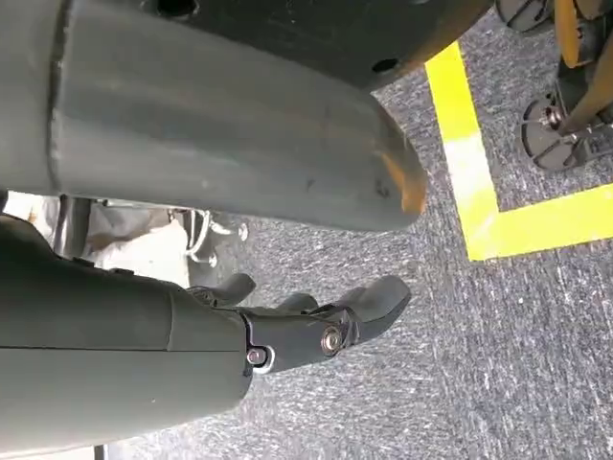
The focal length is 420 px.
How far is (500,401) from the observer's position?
713 millimetres

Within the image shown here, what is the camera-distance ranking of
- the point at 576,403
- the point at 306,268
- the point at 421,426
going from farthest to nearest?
the point at 306,268 → the point at 421,426 → the point at 576,403

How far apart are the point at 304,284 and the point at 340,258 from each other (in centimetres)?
15.1

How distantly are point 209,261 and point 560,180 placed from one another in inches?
43.99

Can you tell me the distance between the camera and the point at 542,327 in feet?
2.179

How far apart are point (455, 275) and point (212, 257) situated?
90.7cm

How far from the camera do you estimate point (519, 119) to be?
69.2cm

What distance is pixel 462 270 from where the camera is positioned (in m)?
0.765

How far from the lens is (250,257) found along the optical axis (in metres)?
1.273

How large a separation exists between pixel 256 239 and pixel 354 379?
0.507m

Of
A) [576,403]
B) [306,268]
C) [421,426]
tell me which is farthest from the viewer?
[306,268]

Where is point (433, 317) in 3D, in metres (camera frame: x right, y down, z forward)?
(0.245, 0.170, 0.809)

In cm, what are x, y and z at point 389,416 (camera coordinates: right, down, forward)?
(17.6, 39.9, 88.6)

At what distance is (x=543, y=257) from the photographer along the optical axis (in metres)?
0.663

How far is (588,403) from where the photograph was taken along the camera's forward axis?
61.8 cm

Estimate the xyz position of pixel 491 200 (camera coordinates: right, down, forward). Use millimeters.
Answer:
(319, -50, 724)

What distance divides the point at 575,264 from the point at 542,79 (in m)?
0.296

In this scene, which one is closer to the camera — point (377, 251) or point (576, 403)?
point (576, 403)

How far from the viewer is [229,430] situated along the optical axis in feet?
4.488

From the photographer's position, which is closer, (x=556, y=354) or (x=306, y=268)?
(x=556, y=354)

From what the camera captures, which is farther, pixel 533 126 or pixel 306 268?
pixel 306 268

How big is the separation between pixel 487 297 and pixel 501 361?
110 mm

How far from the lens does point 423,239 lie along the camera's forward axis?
0.824 m
